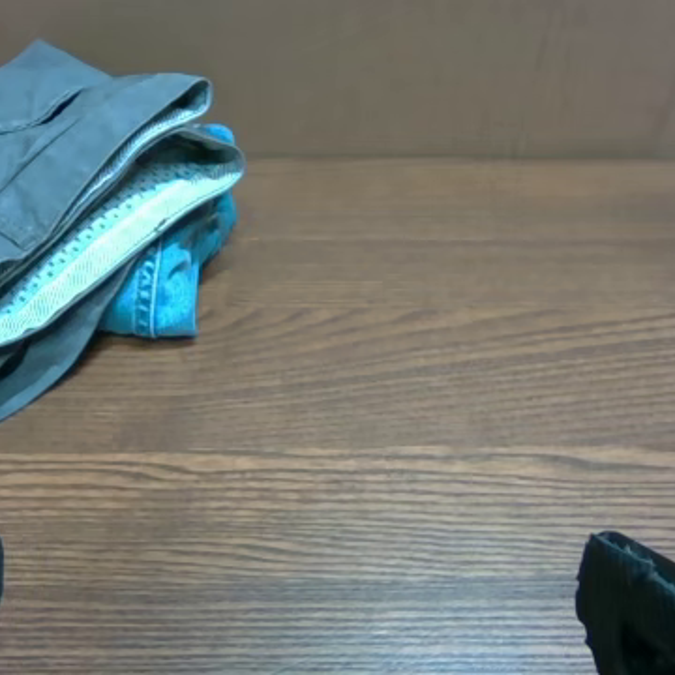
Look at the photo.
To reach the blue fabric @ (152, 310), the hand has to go left.
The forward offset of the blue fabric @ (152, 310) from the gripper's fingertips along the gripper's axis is 263 millimeters.
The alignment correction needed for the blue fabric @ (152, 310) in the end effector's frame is 85 millimeters left and 72 millimeters down.
